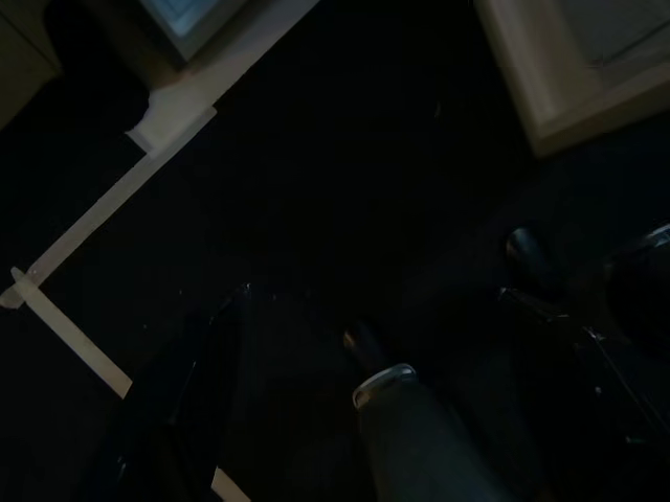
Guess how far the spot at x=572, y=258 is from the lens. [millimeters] 695 millimeters
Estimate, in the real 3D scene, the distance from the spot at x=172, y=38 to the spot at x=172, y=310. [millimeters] 402 millimeters
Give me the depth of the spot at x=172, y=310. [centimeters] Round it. 69 centimeters
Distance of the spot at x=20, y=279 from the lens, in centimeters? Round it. 68 centimeters
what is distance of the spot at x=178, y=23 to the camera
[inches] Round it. 23 inches
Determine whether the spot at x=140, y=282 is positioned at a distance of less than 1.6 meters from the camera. yes
